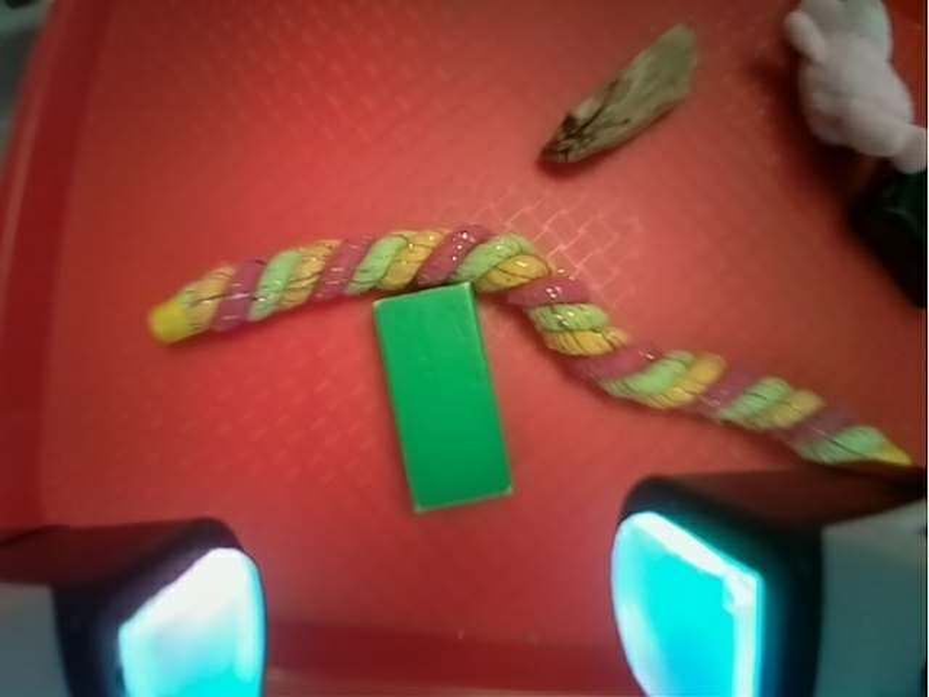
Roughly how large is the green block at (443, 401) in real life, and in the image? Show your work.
Physical size ≈ 5.9 cm
Endpoints: (421, 293), (464, 502)
Apparent size = √((464 − 421)² + (502 − 293)²) = 213 px
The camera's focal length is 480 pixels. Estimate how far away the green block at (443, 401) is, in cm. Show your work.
Depth = focal length × physical size ÷ apparent size = 480 × 5.9 ÷ 213 = 13.3 cm
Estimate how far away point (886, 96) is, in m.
0.125
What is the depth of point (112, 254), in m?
0.148
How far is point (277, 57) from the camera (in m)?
0.152
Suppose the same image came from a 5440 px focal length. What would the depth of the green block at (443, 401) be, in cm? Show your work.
Depth = focal length × physical size ÷ apparent size = 5440 × 5.9 ÷ 213 = 150.7 cm
